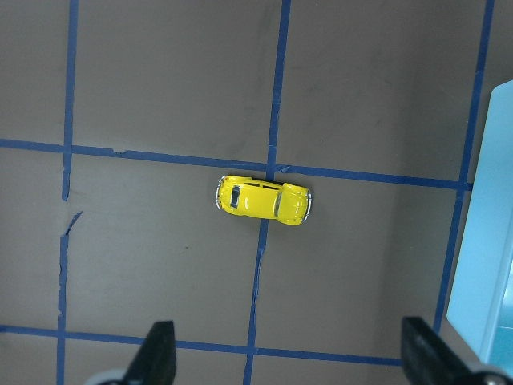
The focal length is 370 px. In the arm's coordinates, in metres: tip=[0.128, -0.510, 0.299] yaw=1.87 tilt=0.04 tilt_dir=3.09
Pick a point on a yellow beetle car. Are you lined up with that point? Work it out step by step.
Yellow beetle car: pixel (241, 196)
Spot straight below the gripper: (264, 221)
Gap right in the picture ≈ -0.028 m
Gap up in the picture ≈ 0.036 m
Picture right, in the arm's axes = (cos(yaw), sin(yaw)) = (cos(1.87), sin(1.87)) = (-0.295, 0.956)
Picture up, in the arm's axes = (-sin(yaw), cos(yaw)) = (-0.956, -0.295)
Move = gap right * picture right + gap up * picture up = -0.028 * (-0.295, 0.956) + 0.036 * (-0.956, -0.295) = (-0.026, -0.037) m
New position = tip + move = (0.128, -0.510) + (-0.026, -0.037) = (0.102, -0.547) m
Length of the move = sqrt((-0.026)^2 + (-0.037)^2) = 0.045 m
Lined up (within 0.02 m)? 0.045 >= 0.02, so no
